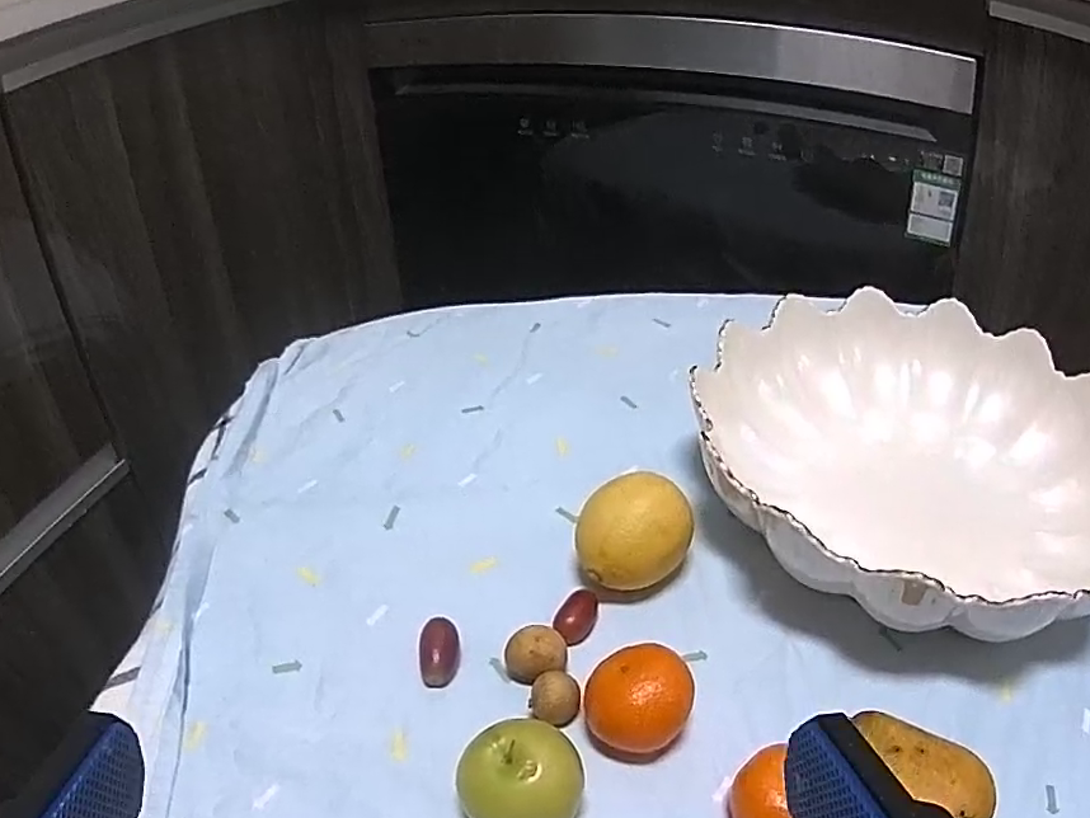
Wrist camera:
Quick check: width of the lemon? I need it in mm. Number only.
57
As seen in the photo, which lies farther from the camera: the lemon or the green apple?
lemon
